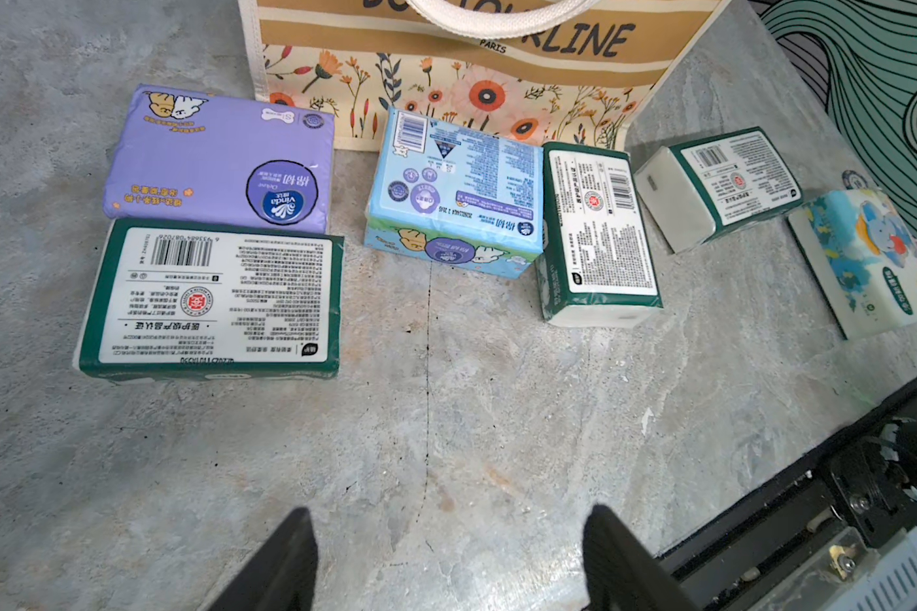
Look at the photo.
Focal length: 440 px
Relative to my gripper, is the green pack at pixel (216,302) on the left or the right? left
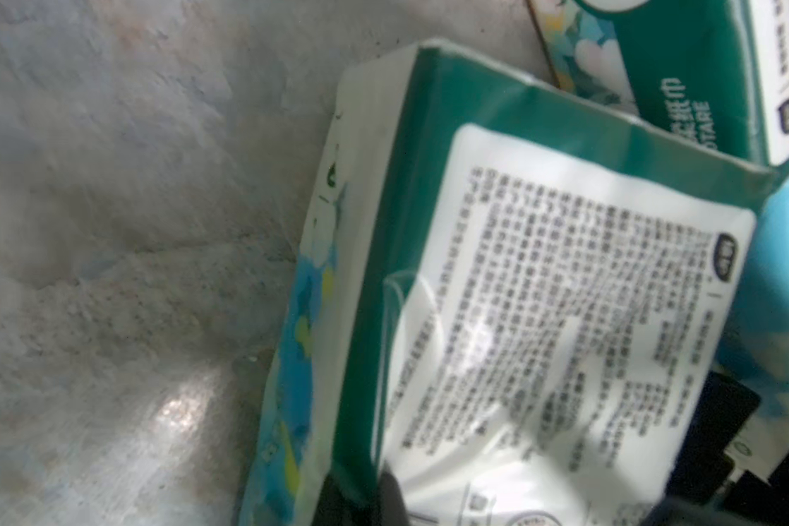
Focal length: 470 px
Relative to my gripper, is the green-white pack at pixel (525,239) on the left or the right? right
